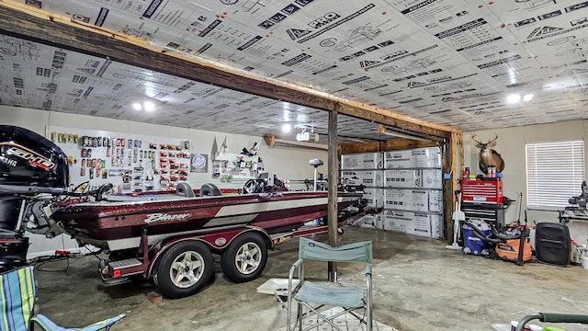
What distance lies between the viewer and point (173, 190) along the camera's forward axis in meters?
4.75

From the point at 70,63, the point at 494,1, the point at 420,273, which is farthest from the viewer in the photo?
the point at 420,273

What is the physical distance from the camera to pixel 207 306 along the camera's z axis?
3.21 meters

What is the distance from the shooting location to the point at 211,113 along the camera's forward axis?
17.2 feet

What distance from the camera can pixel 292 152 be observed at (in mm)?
8516

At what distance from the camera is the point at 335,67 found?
10.4 feet

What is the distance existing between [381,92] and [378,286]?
2.59 m

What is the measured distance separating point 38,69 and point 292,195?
3437mm

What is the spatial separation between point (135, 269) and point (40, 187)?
1267 millimetres

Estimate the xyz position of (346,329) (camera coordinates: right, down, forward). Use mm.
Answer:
(474, 1472, 2635)

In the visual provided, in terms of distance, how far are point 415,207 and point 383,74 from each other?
5.02 m

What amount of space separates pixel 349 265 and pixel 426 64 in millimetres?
3141

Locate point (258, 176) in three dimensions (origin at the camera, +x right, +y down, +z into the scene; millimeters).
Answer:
(-922, 275, 7652)

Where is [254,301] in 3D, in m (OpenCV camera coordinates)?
(-0.44, 1.54, 3.34)

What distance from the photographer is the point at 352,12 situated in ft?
6.94

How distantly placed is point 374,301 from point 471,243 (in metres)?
3.26

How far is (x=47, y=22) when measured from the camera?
6.75 ft

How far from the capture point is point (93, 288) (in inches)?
147

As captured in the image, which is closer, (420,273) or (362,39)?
(362,39)

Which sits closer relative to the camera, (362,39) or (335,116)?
(362,39)

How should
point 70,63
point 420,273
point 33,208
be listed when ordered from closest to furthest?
1. point 70,63
2. point 33,208
3. point 420,273

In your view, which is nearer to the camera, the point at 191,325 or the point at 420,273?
the point at 191,325

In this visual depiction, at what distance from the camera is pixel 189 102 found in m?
4.52
